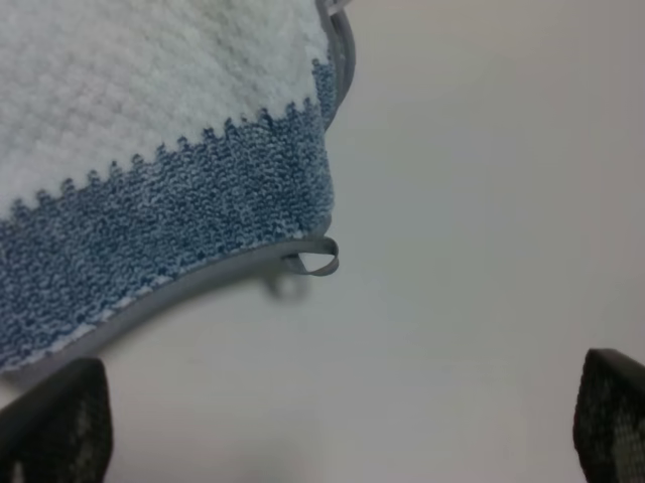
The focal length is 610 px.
Operator: is the surface at (79, 452) behind the surface at (396, 451) depth-wise
A: No B: Yes
Robot: A
Operator: Pick the nearer of the surface at (154, 452) and the surface at (613, 268).
A: the surface at (154, 452) B: the surface at (613, 268)
Robot: A
Operator: Please verify whether the lens is less than 500 millimetres from the surface at (236, 387).
A: Yes B: No
Robot: A
Operator: What's farther from the viewpoint: the surface at (162, 328) or the surface at (608, 148)?
A: the surface at (608, 148) B: the surface at (162, 328)
Robot: A
Operator: If you measured straight from the surface at (396, 451) to the surface at (162, 328) with a ruler, what would you get?
A: 70 millimetres B: 152 millimetres
Robot: B
